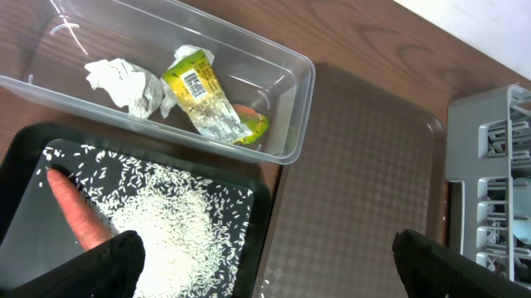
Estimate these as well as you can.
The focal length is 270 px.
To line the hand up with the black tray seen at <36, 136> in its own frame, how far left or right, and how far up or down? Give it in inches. 10.0 inches left / 1.7 inches down
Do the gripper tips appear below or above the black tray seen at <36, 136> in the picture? below
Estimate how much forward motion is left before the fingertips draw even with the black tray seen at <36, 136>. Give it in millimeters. approx. 197 millimeters
